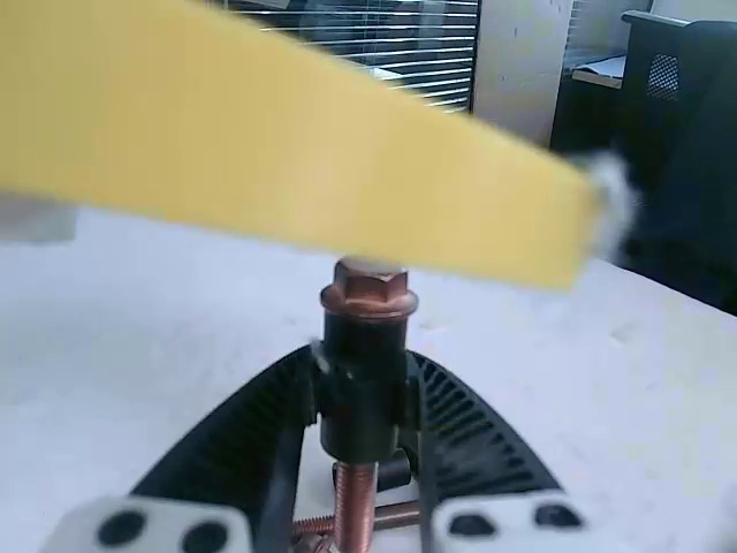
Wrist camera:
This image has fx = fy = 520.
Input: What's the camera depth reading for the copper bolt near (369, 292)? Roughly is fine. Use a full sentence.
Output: Seen from the camera, the copper bolt near (369, 292) lies at a depth of 113mm.
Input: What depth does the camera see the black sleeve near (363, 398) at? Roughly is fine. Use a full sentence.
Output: Relative to the camera, the black sleeve near (363, 398) sits at a depth of 118mm.
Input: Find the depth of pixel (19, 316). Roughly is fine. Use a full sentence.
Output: Relative to the camera, pixel (19, 316) sits at a depth of 331mm.
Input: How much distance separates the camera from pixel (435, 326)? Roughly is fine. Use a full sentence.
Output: The photo places pixel (435, 326) at a depth of 355mm.
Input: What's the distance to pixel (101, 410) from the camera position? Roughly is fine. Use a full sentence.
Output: In this image, the depth of pixel (101, 410) is roughly 273mm.
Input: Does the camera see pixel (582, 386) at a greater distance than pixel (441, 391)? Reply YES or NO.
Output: YES
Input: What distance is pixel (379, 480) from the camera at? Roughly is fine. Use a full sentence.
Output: Pixel (379, 480) is at a depth of 238mm.
